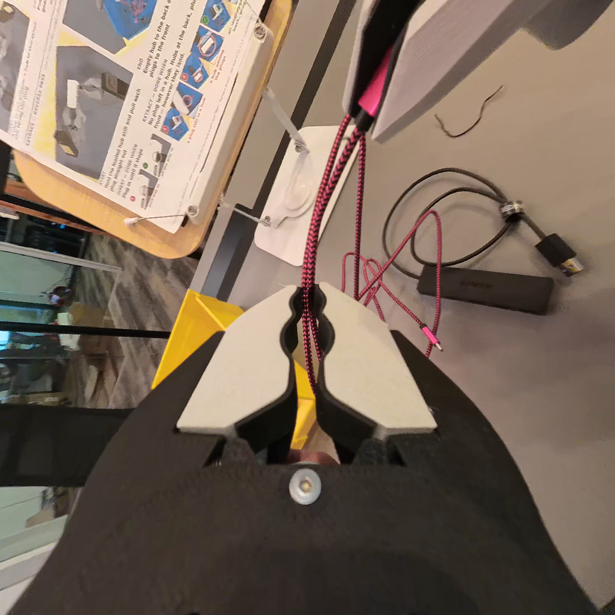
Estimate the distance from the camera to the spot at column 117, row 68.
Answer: 280 millimetres or so.
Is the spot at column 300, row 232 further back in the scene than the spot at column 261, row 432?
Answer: yes
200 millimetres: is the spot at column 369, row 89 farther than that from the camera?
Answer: no
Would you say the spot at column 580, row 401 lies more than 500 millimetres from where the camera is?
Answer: no
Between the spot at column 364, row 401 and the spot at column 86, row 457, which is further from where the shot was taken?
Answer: It's the spot at column 86, row 457.
